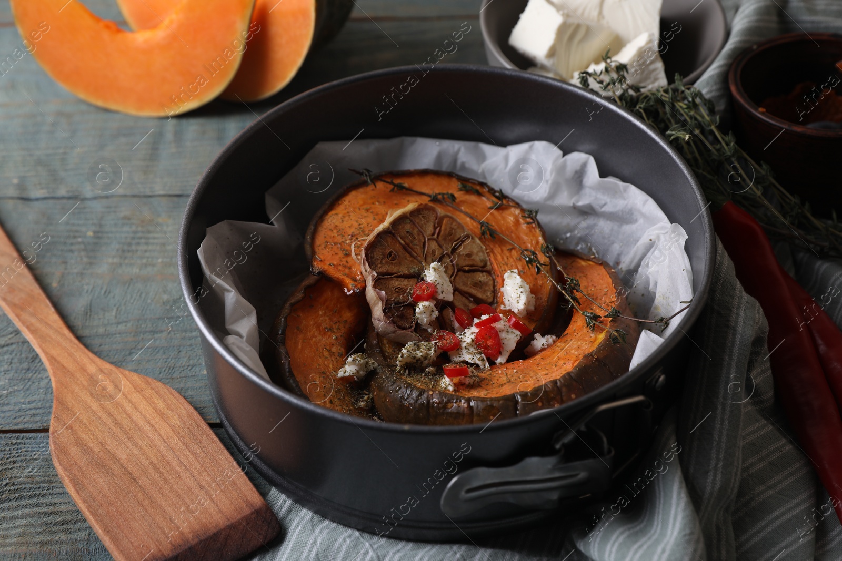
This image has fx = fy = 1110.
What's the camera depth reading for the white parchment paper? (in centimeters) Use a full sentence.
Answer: The z-distance from the camera to the white parchment paper is 58.8 centimetres.
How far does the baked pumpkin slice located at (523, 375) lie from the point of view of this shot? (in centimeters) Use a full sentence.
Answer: The camera's distance to the baked pumpkin slice located at (523, 375) comes out to 48.5 centimetres.
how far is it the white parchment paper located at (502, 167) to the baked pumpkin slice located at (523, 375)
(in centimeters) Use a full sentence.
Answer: Measured in 3D, the distance from the white parchment paper located at (502, 167) to the baked pumpkin slice located at (523, 375) is 14.4 centimetres.
